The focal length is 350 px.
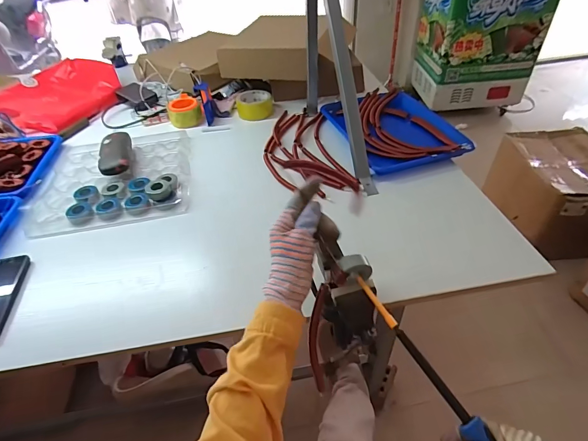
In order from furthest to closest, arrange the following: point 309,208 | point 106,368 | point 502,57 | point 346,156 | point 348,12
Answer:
1. point 348,12
2. point 502,57
3. point 106,368
4. point 346,156
5. point 309,208

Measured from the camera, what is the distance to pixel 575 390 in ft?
3.842

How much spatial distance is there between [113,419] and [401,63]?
2.766 metres

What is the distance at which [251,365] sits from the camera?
0.345 metres

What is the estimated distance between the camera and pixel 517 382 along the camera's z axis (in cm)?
121.6

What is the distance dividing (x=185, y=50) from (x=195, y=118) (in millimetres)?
409

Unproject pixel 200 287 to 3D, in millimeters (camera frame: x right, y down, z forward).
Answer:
(-259, 184, 957)

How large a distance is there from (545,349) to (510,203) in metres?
0.580

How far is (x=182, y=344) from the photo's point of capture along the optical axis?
906 millimetres

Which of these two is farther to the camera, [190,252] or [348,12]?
[348,12]

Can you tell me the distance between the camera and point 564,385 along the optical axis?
1.186 m

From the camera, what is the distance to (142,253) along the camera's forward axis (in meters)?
0.857

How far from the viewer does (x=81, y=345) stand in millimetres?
692

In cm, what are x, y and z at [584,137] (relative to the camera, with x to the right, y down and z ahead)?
(125.7, -35.9, 150.0)

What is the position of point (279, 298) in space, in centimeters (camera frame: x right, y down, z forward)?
(-1.6, 8.6, 38.4)

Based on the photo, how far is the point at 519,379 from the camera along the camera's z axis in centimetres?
121.9

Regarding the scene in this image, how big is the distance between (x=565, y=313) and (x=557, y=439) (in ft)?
1.375

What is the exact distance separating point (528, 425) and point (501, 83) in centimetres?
184.8

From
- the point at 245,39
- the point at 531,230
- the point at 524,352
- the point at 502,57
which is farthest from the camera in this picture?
the point at 502,57

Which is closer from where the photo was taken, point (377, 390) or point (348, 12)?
point (377, 390)

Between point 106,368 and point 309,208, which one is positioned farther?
point 106,368

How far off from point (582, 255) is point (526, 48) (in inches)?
52.00

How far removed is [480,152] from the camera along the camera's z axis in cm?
237.5
